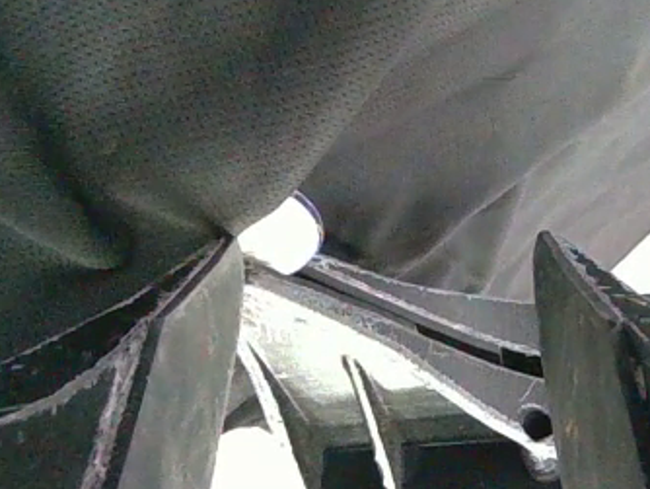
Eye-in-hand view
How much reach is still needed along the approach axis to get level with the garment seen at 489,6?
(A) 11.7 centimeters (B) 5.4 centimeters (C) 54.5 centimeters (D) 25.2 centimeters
(B) 5.4 centimeters

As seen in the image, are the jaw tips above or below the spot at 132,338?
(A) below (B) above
(B) above

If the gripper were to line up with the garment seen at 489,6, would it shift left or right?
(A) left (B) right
(B) right

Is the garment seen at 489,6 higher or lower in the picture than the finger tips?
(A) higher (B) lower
(A) higher

